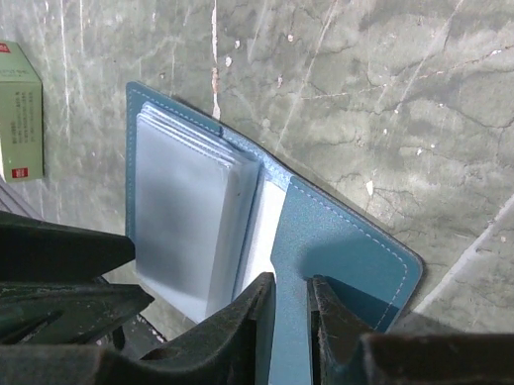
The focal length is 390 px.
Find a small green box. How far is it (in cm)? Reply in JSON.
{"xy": [12, 84], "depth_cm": 30.1}
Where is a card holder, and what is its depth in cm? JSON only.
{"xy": [300, 235], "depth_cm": 15.2}
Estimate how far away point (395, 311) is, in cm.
13.1
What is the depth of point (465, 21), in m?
0.095
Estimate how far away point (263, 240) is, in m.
0.168
